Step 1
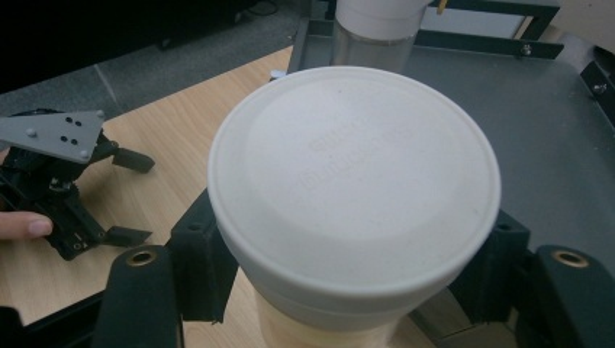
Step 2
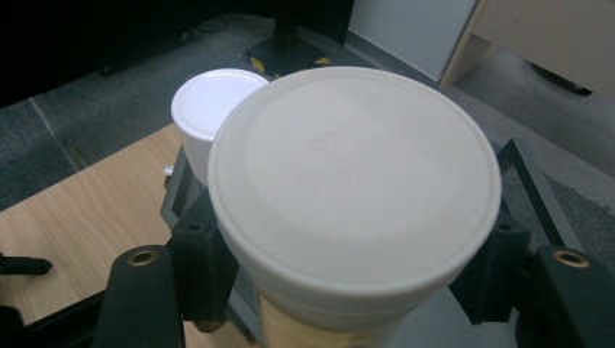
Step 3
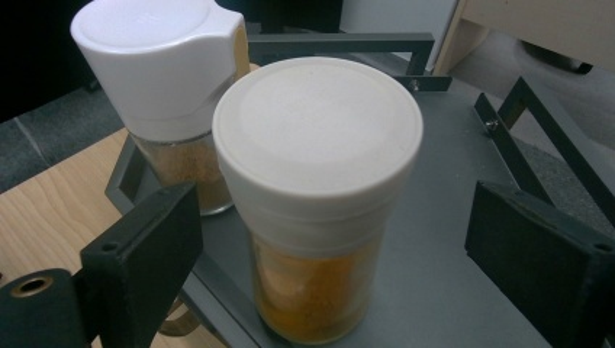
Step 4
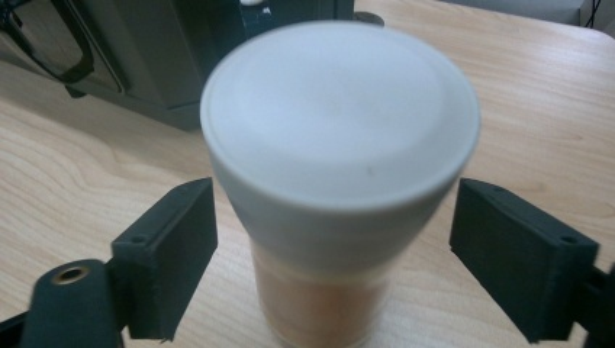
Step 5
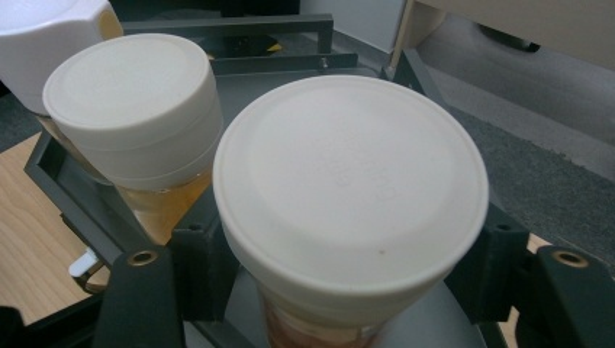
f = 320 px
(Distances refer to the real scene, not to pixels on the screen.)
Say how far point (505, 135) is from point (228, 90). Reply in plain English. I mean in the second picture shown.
The distance of point (505, 135) from point (228, 90) is about 146.5 centimetres.
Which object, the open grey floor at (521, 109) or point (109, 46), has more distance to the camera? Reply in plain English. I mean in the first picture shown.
Between the open grey floor at (521, 109) and point (109, 46), the more distant from the lens is point (109, 46).
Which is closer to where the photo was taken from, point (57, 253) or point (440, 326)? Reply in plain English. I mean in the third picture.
Between point (57, 253) and point (440, 326), the lens is nearest to point (440, 326).
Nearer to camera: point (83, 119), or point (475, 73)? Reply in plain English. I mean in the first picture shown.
Of point (83, 119) and point (475, 73), the lower depth value goes to point (83, 119).
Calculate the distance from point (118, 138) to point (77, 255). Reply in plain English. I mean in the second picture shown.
Straight-line distance, point (118, 138) to point (77, 255): 100.8 centimetres.
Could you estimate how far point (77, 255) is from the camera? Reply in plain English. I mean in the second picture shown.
The range from the camera to point (77, 255) is 34.5 centimetres.
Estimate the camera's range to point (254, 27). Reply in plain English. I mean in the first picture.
From where the picture was taken, point (254, 27) is about 164.2 centimetres away.
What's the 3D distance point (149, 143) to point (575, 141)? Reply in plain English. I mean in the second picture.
A straight line from point (149, 143) to point (575, 141) would be 162.7 centimetres long.
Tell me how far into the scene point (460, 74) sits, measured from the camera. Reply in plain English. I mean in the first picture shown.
The estimated depth of point (460, 74) from the camera is 30.1 centimetres.
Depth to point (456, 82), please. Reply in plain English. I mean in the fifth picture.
Point (456, 82) is at a depth of 142.1 centimetres.
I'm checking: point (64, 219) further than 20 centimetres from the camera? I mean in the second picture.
yep
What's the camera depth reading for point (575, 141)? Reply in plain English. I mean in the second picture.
From where the picture was taken, point (575, 141) is about 133.0 centimetres away.
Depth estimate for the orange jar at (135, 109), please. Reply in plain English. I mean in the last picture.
The scene depth at the orange jar at (135, 109) is 9.6 centimetres.
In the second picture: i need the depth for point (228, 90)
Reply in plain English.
Point (228, 90) is at a depth of 16.8 centimetres.
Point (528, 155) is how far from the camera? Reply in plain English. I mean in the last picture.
Point (528, 155) has a depth from the camera of 116.2 centimetres.
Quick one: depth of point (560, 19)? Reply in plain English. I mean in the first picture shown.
Along the camera's viewing axis, point (560, 19) is 111.2 centimetres out.
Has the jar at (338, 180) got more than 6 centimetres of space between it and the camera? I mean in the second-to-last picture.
nope
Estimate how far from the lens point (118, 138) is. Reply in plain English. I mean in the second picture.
Seen from the camera, point (118, 138) lies at a depth of 120.6 centimetres.
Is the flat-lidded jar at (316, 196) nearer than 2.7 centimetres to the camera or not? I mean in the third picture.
nope
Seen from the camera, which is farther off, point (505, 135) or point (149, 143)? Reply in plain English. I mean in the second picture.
Out of point (505, 135) and point (149, 143), the one further from the camera is point (505, 135).
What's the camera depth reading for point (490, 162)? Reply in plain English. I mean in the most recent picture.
The camera is separated from point (490, 162) by 114.0 centimetres.
